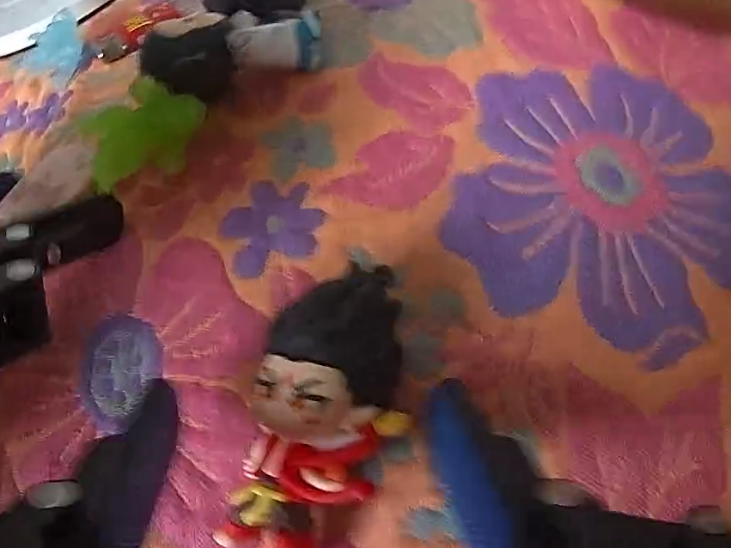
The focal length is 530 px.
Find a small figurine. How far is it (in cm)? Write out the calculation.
Pixel: (328, 375)
Edges: (251, 398), (385, 434)
Size in pixels = sqrt((385 - 251)^2 + (434 - 398)^2) = 139 px
True size ≈ 2.9 cm
Distance = focal length * true size / size in pixels = 530 * 2.9 / 139 = 11.1 cm
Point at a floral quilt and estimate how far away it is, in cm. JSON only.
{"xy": [658, 244], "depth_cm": 13.1}
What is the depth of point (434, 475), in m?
0.114
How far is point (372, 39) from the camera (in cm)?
20.7
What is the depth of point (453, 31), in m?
0.201
